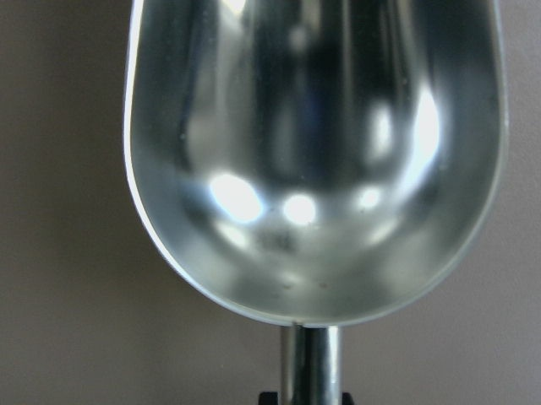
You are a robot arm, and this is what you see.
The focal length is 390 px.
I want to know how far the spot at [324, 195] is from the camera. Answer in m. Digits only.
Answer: 0.127
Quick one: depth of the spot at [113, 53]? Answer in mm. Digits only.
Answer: 130
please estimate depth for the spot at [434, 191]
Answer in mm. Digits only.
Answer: 122
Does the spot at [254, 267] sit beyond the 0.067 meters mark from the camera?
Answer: Yes
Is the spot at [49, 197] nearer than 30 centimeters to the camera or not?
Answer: Yes
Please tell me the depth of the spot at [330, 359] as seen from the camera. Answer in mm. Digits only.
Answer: 105
